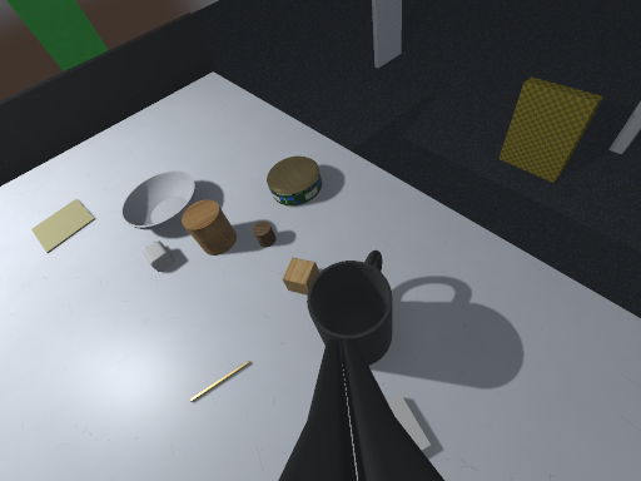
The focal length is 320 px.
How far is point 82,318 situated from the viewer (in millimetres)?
454

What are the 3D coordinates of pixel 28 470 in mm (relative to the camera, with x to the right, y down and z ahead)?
(-315, 248, 348)

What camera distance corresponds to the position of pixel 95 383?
1.290 ft

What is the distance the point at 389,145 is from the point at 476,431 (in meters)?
1.797

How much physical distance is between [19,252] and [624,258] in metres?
1.864

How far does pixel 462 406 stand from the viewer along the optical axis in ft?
1.024

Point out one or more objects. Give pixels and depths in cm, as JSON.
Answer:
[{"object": "bowl", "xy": [159, 201], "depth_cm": 56.8}, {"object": "plug", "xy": [158, 256], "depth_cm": 46.2}, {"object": "can", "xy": [294, 181], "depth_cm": 49.2}, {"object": "cylinder", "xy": [264, 233], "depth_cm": 44.9}, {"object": "mug", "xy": [353, 305], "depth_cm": 39.0}, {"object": "block", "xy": [299, 274], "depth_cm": 39.4}]

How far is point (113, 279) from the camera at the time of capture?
48.7cm

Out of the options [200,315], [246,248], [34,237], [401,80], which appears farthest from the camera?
[401,80]

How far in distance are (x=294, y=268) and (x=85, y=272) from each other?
352 mm

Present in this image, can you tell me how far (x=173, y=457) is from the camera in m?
0.330

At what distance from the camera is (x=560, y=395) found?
0.304 metres

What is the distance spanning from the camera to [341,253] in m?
0.441

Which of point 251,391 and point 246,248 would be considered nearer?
point 251,391

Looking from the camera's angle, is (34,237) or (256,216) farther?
(34,237)

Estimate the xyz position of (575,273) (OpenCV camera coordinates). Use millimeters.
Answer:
(1004, 131, 1273)

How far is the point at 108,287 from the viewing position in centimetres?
48.0

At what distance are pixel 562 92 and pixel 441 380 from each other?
1.468 meters
